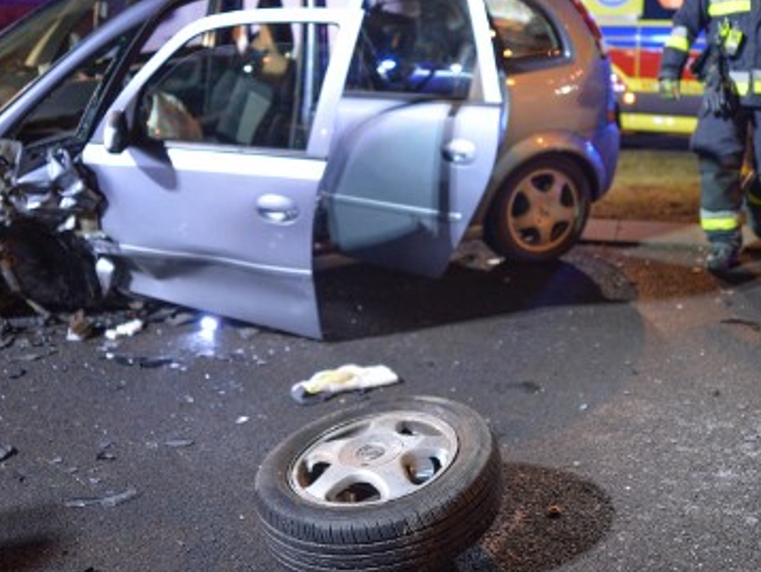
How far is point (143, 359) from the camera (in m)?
5.05
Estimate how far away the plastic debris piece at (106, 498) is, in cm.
371.9
